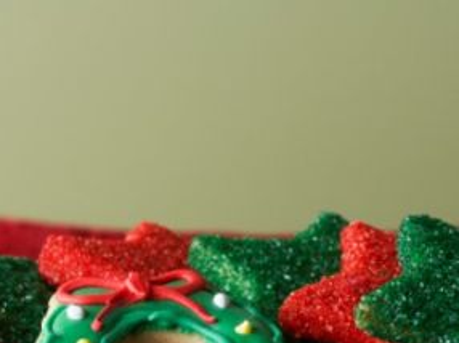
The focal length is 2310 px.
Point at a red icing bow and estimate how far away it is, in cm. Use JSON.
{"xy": [135, 292], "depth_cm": 62.7}
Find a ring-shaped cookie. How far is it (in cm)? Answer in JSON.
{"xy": [177, 335], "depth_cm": 62.3}
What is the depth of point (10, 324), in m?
0.64
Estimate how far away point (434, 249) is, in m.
0.62
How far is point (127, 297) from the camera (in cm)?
62.7
